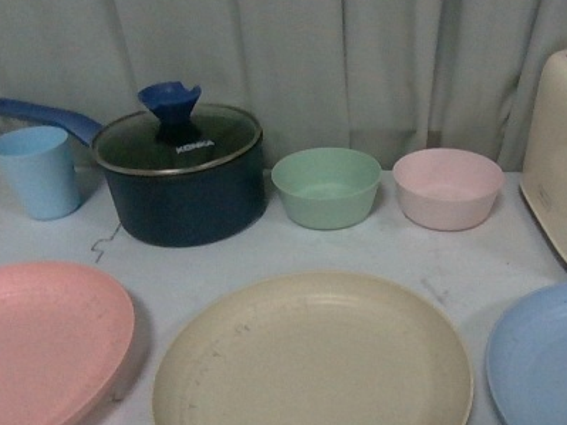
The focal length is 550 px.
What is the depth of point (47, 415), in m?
0.40
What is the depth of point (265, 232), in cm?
59.4
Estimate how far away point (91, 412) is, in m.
0.38
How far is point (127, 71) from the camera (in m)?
0.61
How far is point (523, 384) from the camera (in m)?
0.41
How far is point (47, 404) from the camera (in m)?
0.40
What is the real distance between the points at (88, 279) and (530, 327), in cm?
38.8
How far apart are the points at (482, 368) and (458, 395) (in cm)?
3.2
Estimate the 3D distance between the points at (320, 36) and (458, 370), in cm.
37.1
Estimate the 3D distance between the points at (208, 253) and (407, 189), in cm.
22.7
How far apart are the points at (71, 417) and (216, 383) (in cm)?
9.8
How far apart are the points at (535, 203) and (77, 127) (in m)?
0.50
